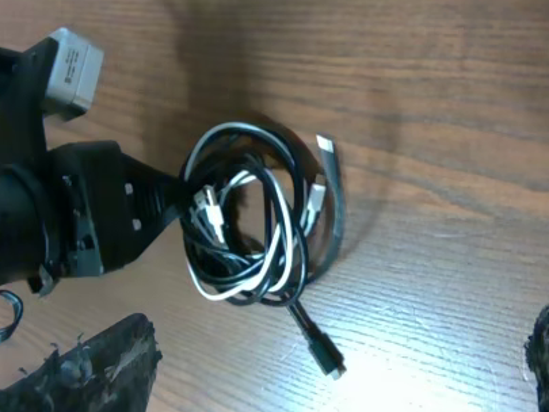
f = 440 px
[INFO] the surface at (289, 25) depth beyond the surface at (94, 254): 73 millimeters
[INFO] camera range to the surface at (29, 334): 433 millimeters
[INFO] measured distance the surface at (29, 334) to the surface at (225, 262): 237 millimeters
